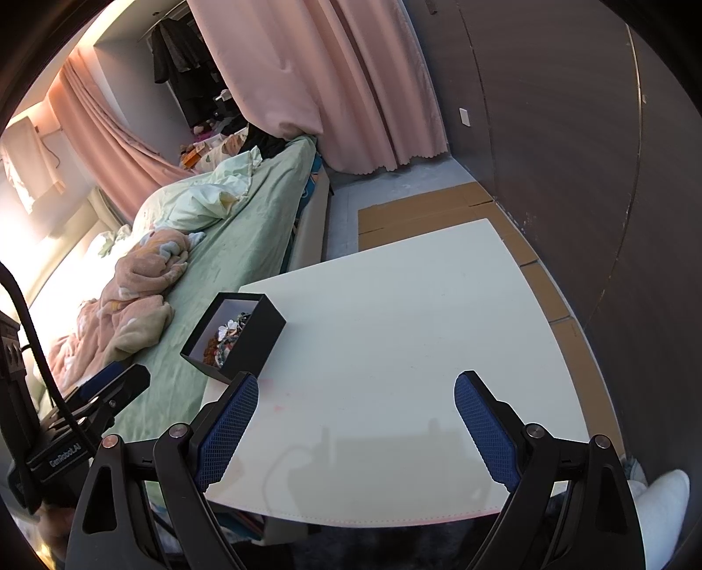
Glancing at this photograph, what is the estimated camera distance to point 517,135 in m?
0.641

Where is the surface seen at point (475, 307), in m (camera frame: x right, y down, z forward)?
(0.132, 0.006, 0.275)

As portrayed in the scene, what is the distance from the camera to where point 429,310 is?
29.7cm

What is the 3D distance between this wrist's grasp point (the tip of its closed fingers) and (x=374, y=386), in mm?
142

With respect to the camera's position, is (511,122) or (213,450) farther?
(511,122)

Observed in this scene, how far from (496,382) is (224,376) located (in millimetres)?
285

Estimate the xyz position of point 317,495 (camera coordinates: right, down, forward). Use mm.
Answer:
(-34, 177, 200)

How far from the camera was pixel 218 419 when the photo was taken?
0.074 m

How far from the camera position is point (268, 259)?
628 millimetres

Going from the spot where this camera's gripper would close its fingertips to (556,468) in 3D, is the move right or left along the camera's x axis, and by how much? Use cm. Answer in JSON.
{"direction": "right", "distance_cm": 5.3}

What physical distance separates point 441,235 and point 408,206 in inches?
39.15

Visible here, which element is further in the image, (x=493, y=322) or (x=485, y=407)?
(x=493, y=322)

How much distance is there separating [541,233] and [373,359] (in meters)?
0.808

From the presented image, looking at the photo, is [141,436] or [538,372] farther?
[141,436]

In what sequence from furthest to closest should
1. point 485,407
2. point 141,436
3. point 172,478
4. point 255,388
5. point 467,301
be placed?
point 141,436, point 467,301, point 255,388, point 485,407, point 172,478

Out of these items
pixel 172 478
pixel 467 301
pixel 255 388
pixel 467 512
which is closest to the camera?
pixel 172 478

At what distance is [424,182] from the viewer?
4.599 ft

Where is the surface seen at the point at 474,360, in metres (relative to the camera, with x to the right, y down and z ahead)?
(0.115, 0.056, 0.238)

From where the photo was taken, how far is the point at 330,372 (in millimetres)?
291

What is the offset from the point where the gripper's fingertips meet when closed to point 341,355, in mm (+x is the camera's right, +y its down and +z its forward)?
(-16, 25, 172)

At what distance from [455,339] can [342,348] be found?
0.414ft

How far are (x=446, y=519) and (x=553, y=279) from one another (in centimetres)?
85.3

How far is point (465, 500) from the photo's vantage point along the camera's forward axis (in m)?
0.157

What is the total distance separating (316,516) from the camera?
0.605 feet

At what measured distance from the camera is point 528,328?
9.11 inches

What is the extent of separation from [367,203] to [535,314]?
133.3 cm

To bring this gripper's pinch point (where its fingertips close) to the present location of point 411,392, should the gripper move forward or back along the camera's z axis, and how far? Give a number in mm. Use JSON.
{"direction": "forward", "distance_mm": 114}
